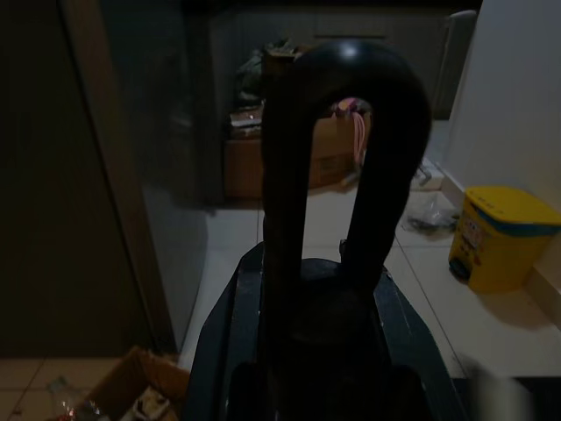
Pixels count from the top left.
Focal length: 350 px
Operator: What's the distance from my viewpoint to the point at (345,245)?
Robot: The depth of the point at (345,245) is 0.073 meters.
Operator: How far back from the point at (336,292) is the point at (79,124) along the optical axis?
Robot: The distance from the camera to the point at (79,124) minus the distance to the point at (336,292) comes out to 0.432 meters.
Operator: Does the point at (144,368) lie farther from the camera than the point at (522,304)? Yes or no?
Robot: no
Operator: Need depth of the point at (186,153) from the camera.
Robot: By my estimate, the point at (186,153) is 0.870 meters from the camera.
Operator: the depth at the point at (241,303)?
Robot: The point at (241,303) has a depth from the camera of 0.072 meters.
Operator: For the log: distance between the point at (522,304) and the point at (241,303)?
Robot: Straight-line distance, the point at (522,304) to the point at (241,303): 1.176 meters.
